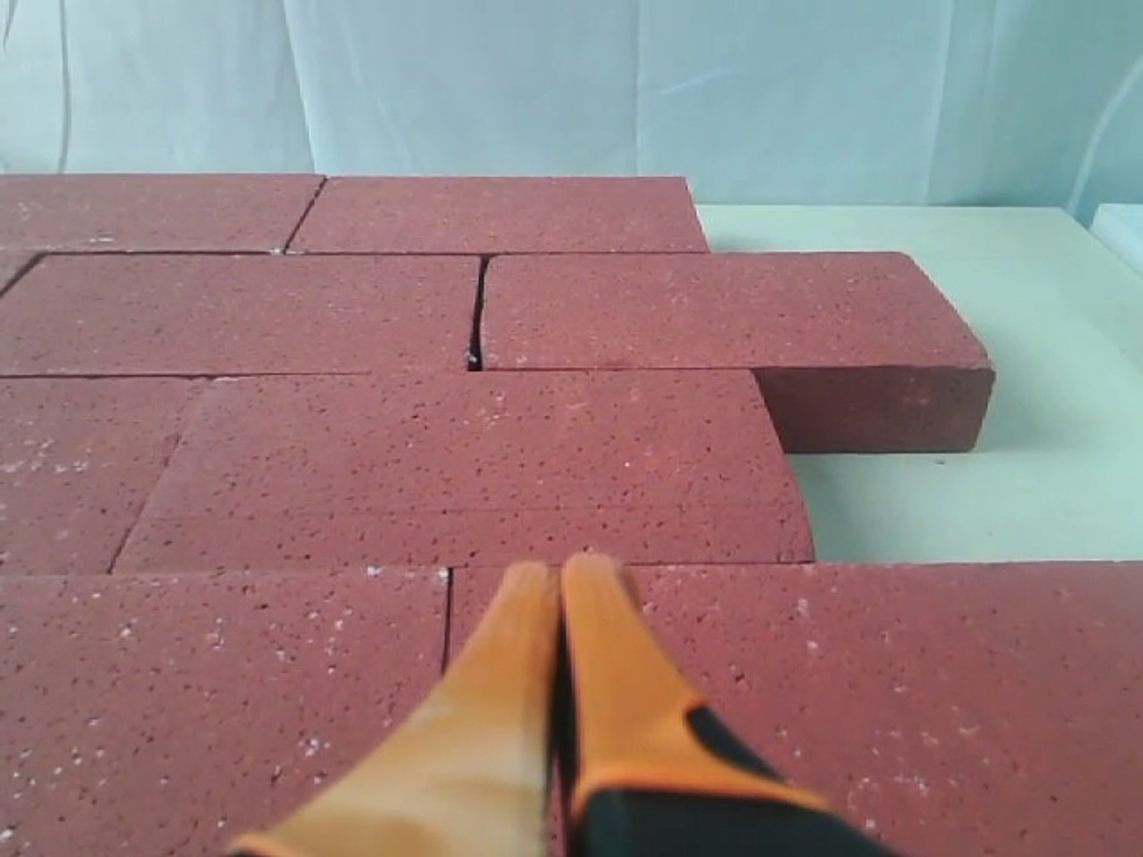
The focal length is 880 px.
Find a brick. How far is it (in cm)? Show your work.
Pixel: (867, 365)
Opposite edges: (484, 352), (984, 352)
Apparent size = 984 - 484 = 500 px
True size ≈ 22.9 cm
Depth = focal length * true size / apparent size = 880 * 22.9 / 500 = 40.3 cm
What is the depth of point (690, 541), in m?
0.302
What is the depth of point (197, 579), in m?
0.286
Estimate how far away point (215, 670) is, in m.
0.257
